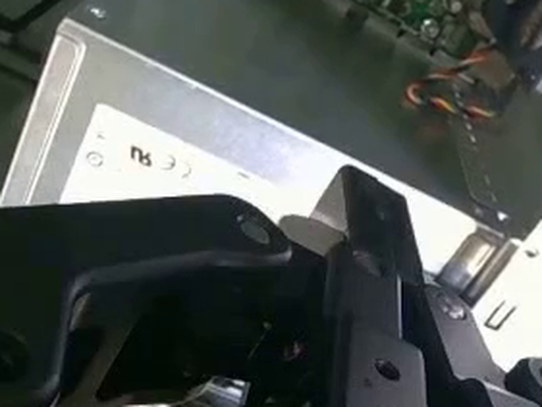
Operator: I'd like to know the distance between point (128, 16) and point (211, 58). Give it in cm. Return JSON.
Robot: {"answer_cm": 2.6}
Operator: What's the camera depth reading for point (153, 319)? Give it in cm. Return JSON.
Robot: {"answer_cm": 10.0}
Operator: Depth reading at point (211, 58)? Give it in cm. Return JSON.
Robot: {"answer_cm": 22.8}
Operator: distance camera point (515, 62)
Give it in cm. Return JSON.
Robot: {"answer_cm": 22.2}
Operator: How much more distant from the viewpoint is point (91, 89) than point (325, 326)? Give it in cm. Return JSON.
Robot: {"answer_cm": 11.5}
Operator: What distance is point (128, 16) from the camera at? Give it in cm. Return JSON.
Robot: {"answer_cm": 22.5}
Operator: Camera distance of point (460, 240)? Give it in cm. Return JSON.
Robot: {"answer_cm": 22.6}
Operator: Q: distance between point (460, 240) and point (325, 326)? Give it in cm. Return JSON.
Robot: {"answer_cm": 13.7}
